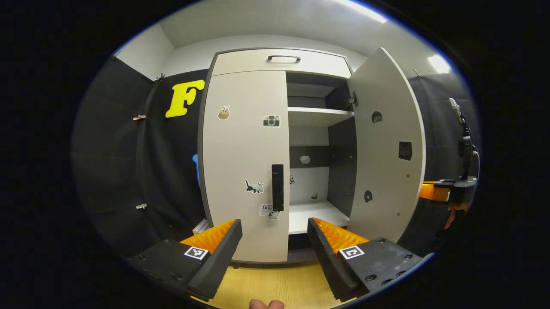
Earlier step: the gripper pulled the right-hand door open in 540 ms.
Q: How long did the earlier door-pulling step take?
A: 540 ms
Q: Between the spot at (309, 176) and the spot at (234, 100), which is further from where the shot was taken? Tell me briefly.
A: I think the spot at (309, 176).
Q: I want to know how far the spot at (279, 105) is from the camera. Tell me briefly.
A: 36.6 cm or so.
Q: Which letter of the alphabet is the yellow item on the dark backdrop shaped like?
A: The letter F
Q: Compute the depth of the lone cabinet at (245, 163) in camera coordinates. Tell me briefly.
A: About 36.7 cm from the camera.
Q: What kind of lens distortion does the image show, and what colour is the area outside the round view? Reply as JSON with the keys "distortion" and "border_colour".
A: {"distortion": "fisheye", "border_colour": "black"}
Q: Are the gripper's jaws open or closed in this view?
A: Open
